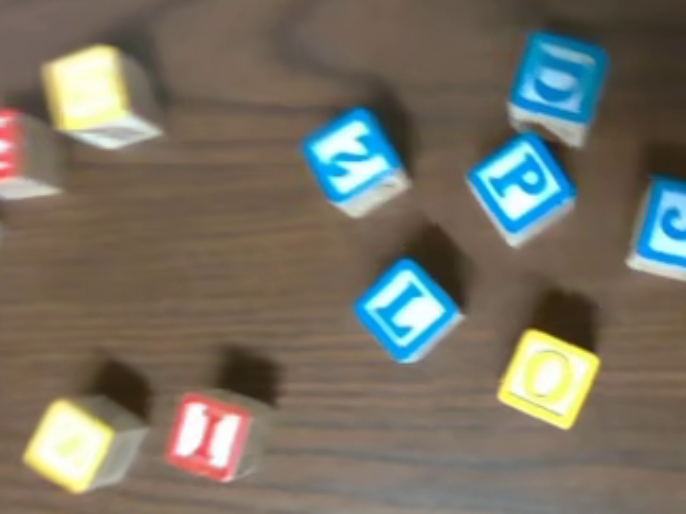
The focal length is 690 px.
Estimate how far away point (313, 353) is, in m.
0.303
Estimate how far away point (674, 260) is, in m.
0.250
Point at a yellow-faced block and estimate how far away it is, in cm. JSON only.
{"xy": [69, 444], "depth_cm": 28.7}
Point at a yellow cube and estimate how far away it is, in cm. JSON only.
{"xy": [551, 370], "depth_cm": 25.6}
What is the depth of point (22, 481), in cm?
32.4
